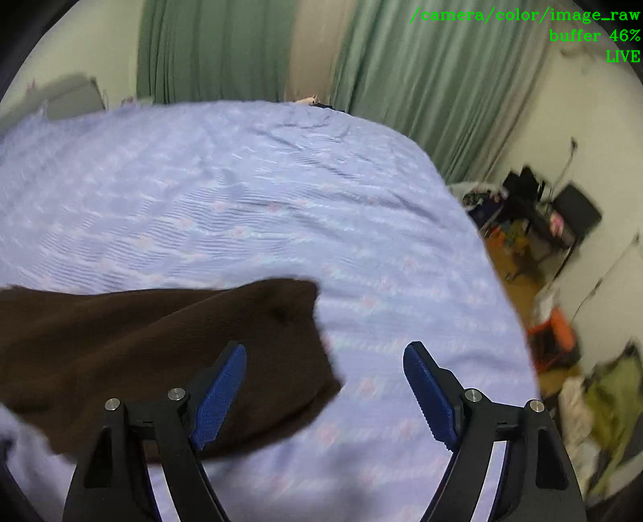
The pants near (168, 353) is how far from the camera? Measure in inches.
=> about 7.1 in
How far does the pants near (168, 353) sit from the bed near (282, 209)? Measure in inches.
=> about 10.3 in
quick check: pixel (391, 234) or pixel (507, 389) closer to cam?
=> pixel (507, 389)
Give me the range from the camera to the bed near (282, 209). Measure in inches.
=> about 14.4 in
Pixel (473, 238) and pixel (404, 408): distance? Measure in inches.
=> about 17.4 in
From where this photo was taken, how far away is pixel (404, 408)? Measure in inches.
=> about 8.6 in
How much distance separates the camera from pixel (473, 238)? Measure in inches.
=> about 19.5 in
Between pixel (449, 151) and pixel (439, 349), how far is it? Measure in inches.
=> about 78.6 in
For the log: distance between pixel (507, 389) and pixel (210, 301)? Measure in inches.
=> about 15.7 in
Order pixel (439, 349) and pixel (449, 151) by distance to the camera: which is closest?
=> pixel (439, 349)
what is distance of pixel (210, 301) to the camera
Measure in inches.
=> about 8.4 in
